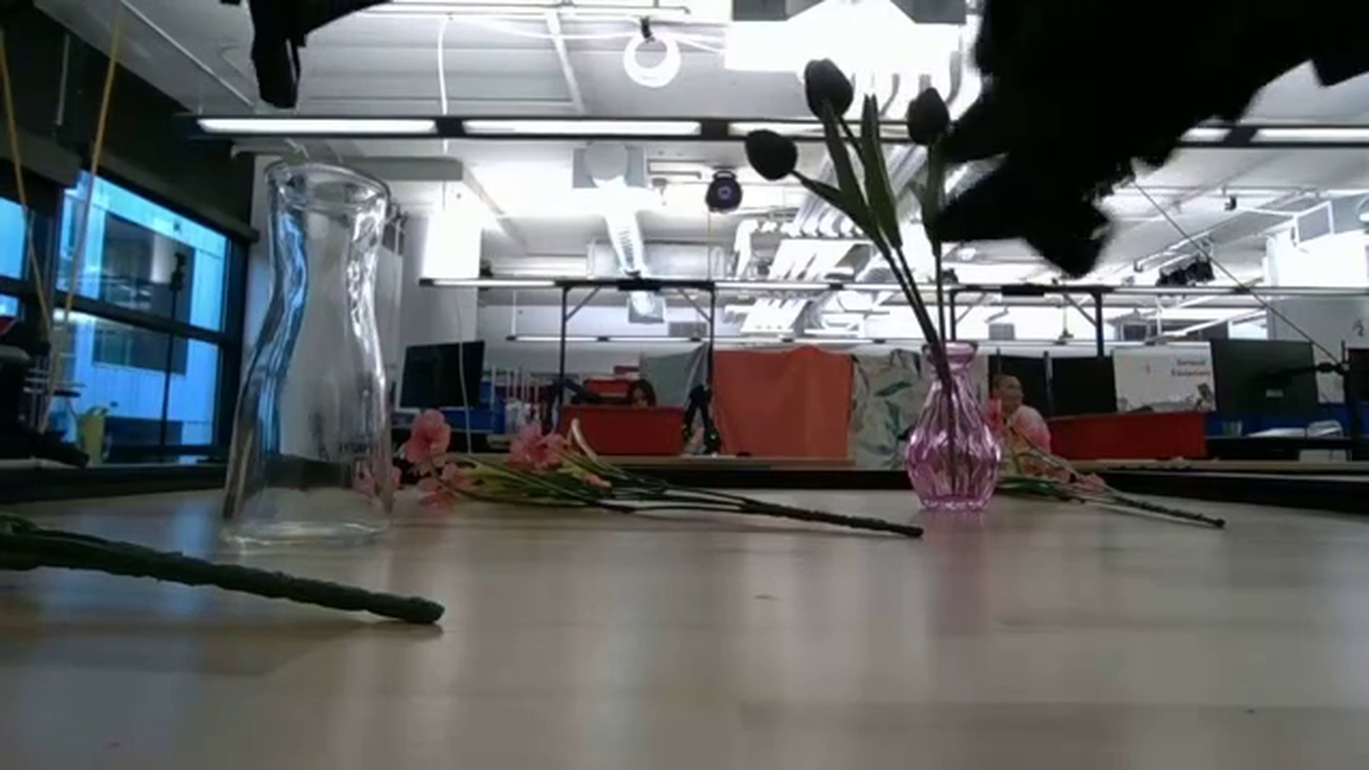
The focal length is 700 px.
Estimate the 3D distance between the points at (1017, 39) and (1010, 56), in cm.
0.9
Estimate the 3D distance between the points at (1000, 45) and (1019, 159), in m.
0.060
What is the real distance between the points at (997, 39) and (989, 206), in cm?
9.2
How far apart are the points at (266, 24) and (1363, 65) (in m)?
0.568
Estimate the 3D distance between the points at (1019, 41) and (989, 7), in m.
0.021
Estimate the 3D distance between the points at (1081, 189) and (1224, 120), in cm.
6.5
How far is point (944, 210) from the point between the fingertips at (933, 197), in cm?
2.3
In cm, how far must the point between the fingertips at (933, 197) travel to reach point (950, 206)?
2.5
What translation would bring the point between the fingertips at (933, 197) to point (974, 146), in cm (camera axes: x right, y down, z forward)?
0.6, -1.3, -2.5
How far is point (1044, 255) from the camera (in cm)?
36.1
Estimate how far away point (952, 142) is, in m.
0.266
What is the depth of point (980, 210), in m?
0.304
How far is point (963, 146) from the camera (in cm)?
26.3
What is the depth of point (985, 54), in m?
0.342
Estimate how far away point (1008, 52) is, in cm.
33.3
